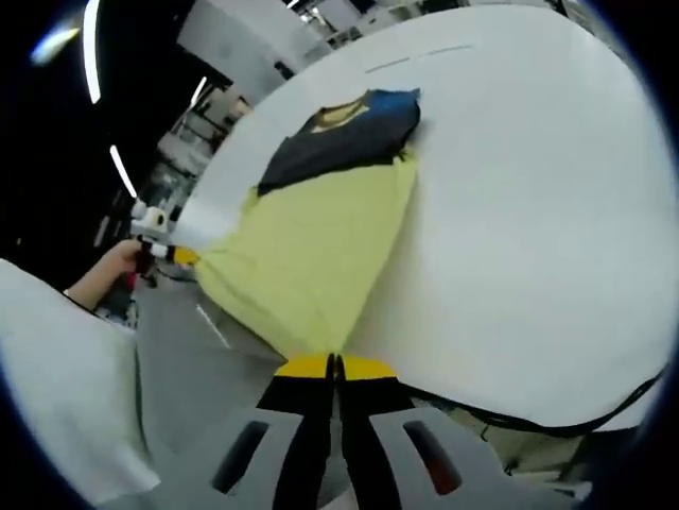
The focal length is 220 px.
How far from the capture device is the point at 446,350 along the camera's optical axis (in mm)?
135

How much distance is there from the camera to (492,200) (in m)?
0.150

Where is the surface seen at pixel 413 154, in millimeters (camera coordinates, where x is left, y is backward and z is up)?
(-86, -222, 112)

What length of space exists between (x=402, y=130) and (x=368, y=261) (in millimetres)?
160

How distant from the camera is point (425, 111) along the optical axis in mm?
240

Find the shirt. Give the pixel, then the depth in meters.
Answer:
[318,244], 0.218 meters

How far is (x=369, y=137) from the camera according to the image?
24.9 centimetres

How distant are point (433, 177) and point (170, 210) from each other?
6.403 m

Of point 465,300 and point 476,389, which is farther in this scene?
point 465,300

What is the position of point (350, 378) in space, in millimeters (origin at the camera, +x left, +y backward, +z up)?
(-6, -87, -53)

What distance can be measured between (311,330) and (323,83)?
747 millimetres

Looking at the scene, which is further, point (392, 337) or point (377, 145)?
point (377, 145)

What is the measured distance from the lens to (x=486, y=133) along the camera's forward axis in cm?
17.1

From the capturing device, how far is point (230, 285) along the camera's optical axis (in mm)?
251

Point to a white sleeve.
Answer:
(64, 393)

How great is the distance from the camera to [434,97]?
24.0 cm

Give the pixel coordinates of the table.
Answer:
(530, 191)

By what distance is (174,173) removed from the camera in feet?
15.758

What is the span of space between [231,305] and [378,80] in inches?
19.38

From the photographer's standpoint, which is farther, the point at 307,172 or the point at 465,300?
the point at 307,172
